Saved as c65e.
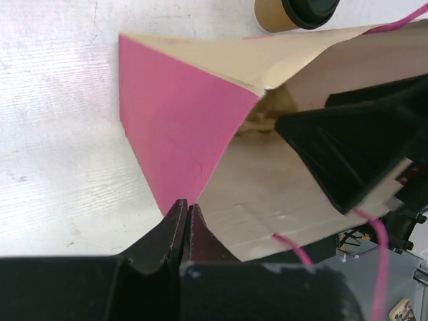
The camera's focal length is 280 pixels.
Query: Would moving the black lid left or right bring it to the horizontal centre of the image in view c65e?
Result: Left.
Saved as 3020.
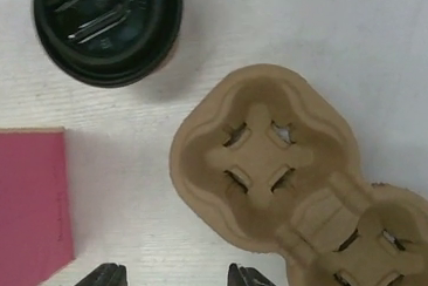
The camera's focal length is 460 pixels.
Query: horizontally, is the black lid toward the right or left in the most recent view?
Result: Left.
